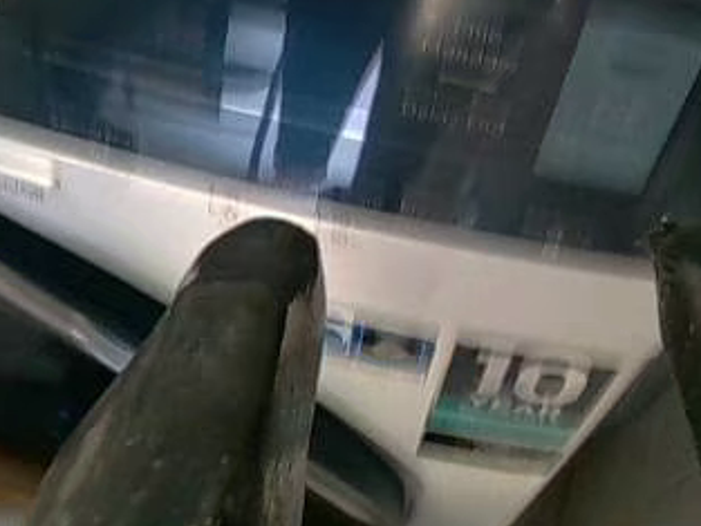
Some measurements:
What's the camera's distance to the spot at pixel 292,489? Answer in cm.
Answer:
~7.3 centimetres.
How far away from the viewer does the spot at pixel 511,184 sit? Answer in cm.
Answer:
~22.2 centimetres.
From this vantage point, how far off is the spot at pixel 596,231? Answer in cm.
Answer:
~23.0 centimetres.
Depth to the spot at pixel 61,124, please. Answer in cm.
Answer:
~24.2 centimetres.
